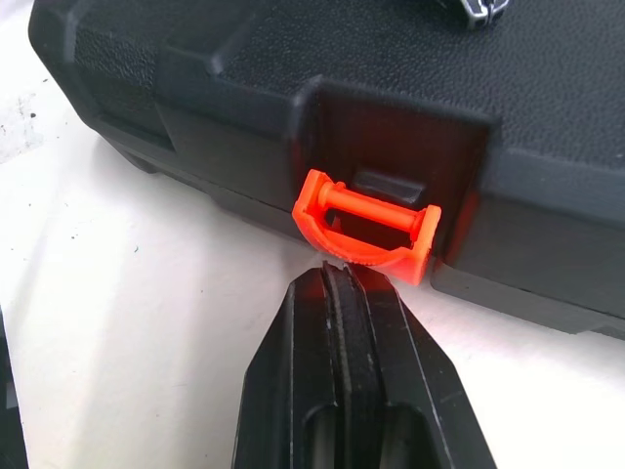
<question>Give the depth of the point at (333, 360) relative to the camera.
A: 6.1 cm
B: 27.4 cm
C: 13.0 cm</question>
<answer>A</answer>
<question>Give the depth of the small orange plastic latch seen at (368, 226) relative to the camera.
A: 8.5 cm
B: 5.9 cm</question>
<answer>A</answer>
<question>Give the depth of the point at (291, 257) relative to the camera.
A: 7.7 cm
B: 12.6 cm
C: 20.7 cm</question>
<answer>B</answer>
